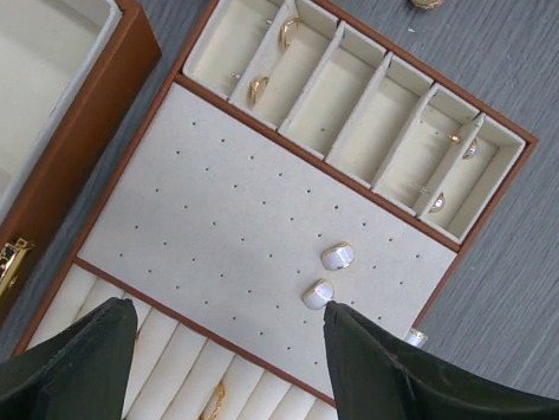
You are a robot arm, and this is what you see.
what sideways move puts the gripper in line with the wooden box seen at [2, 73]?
About 104 mm to the left, I think.
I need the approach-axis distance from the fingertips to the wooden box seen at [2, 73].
About 118 mm.
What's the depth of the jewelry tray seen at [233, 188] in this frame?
About 204 mm from the camera.
